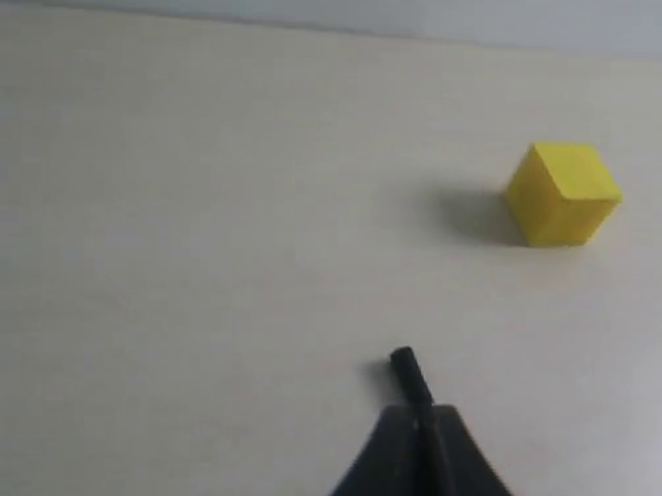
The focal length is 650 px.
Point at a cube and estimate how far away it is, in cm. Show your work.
Position in the image: (563, 192)
Edges: (531, 146), (588, 240)
Apparent span = √((588 − 531)² + (240 − 146)²) = 110 px
True span ≈ 9.2 cm
Distance = focal length × true span / apparent span = 650 × 9.2 / 110 = 54.4 cm
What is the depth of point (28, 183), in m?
0.414
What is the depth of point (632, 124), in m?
0.701
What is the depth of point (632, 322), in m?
0.514
